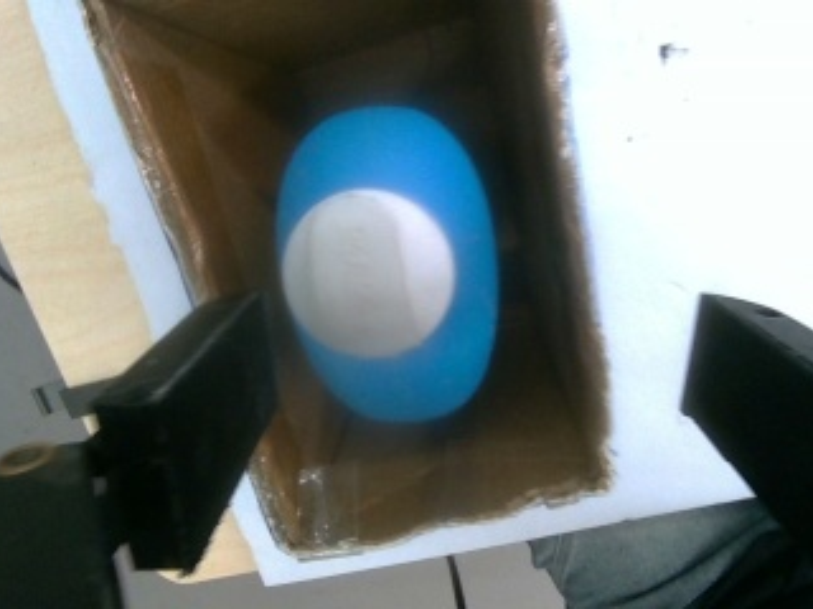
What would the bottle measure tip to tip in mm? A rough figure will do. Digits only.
77
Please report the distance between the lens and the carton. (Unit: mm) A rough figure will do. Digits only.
150
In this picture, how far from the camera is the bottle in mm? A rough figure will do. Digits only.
98
